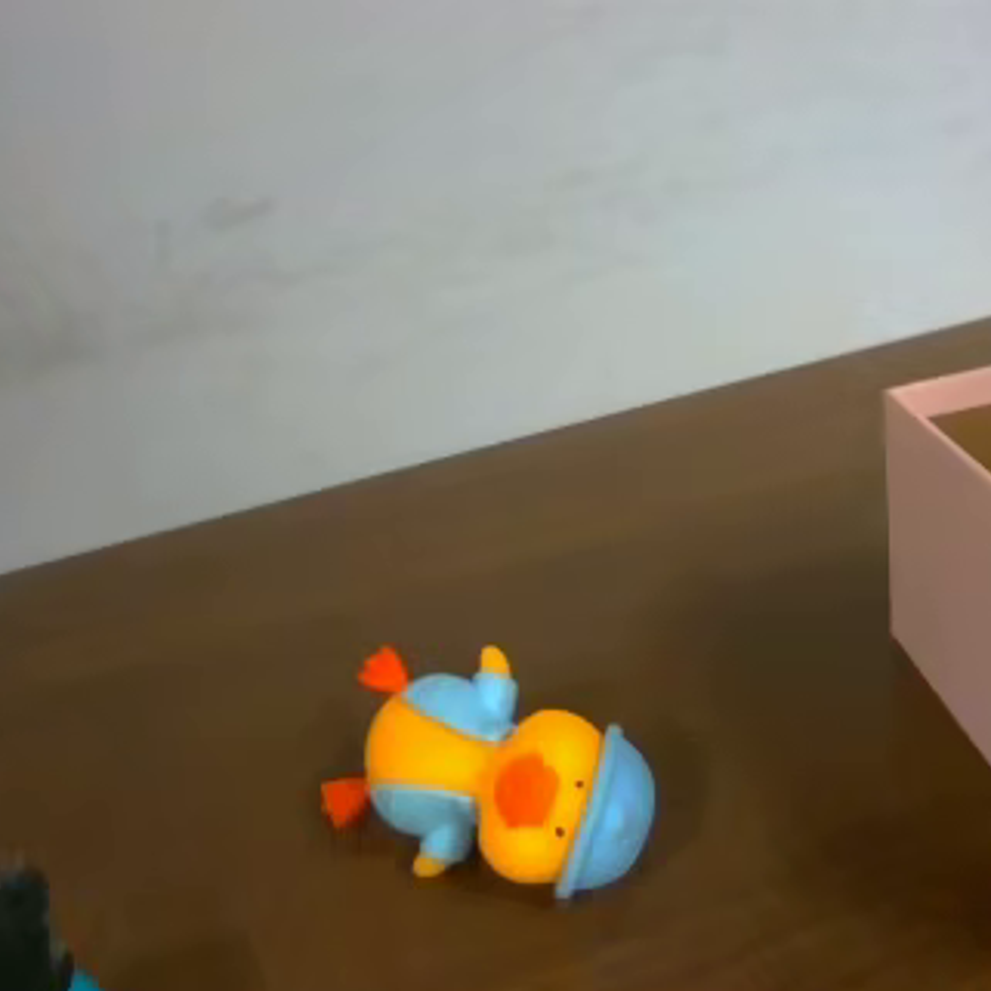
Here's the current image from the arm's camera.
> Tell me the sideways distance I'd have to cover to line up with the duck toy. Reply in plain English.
Just about 0.006 m to the left.
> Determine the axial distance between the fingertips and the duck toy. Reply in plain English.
Around 0.162 m forward.
